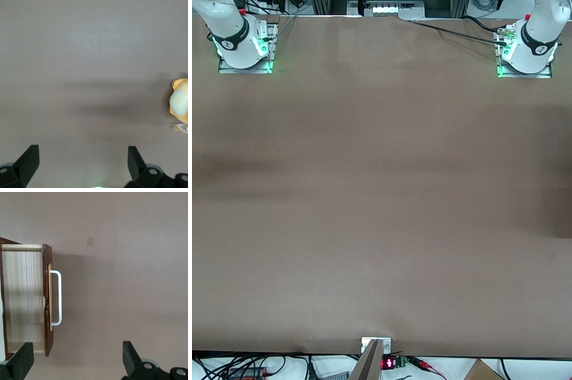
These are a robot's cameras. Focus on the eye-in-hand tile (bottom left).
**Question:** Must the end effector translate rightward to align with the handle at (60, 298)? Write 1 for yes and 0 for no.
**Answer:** 0

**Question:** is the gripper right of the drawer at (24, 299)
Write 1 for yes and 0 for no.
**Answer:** 1

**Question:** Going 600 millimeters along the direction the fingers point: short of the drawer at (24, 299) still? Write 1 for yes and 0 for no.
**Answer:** 0

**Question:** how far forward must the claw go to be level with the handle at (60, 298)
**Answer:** The remaining forward travel before the fingers are even with the handle at (60, 298) is 32.2 centimeters.

